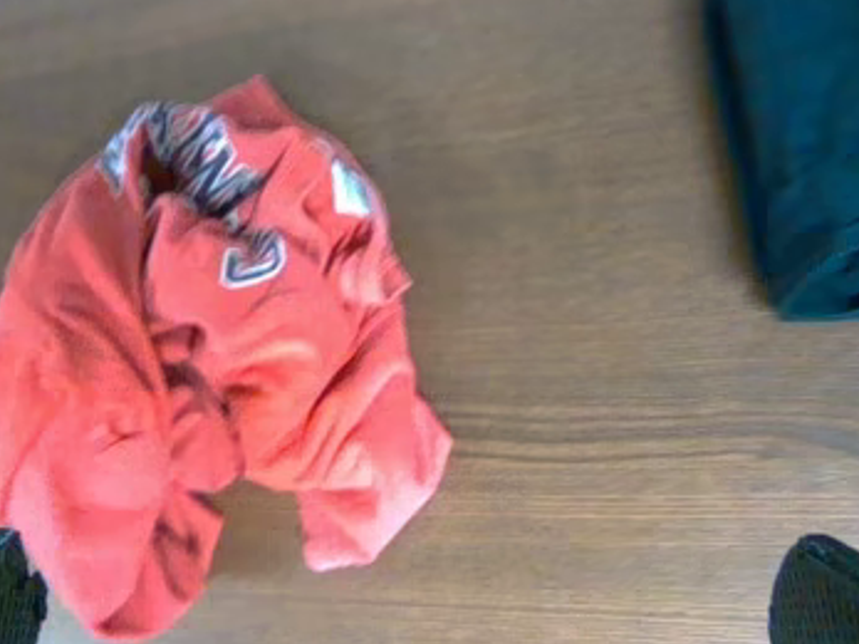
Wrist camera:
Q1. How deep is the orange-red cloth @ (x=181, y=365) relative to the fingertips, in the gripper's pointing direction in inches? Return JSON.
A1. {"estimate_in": 11.3}

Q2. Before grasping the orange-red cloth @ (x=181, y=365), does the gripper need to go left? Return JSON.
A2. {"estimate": true}

